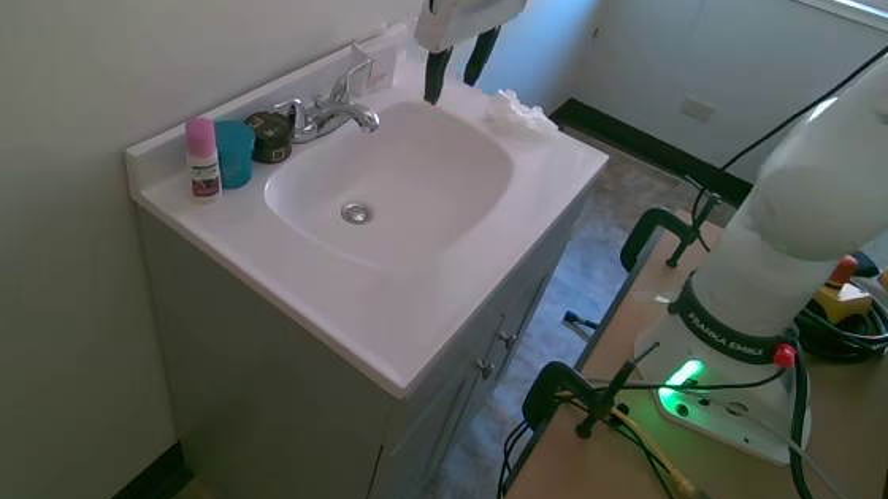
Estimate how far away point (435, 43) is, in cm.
72.8
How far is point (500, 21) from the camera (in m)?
0.817
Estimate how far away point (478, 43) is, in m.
0.854
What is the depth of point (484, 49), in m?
0.851
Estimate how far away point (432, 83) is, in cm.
81.7
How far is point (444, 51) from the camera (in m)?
0.769
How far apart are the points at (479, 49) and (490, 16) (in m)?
0.071
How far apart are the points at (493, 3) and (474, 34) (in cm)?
4.4
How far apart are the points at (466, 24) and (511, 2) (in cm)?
9.6
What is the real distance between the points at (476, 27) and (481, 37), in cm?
7.0
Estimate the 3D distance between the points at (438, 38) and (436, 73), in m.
0.079
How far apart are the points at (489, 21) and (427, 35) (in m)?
0.113
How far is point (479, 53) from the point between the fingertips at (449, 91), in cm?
6.6
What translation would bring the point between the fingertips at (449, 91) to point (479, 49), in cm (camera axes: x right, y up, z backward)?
4.0, 5.4, 1.5
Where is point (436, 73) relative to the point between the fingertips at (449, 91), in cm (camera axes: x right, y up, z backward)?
-2.4, 0.8, 7.1
